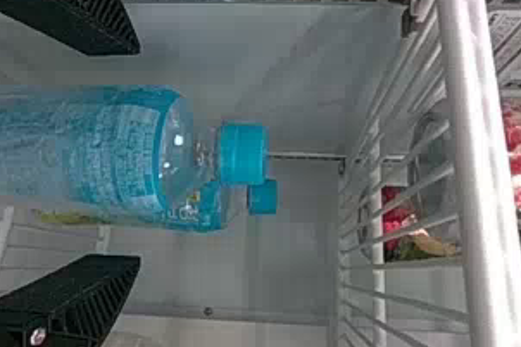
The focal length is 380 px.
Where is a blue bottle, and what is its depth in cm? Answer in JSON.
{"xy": [95, 149], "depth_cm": 15.5}
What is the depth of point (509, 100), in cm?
15.1
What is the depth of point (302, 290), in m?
0.444
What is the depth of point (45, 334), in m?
0.111
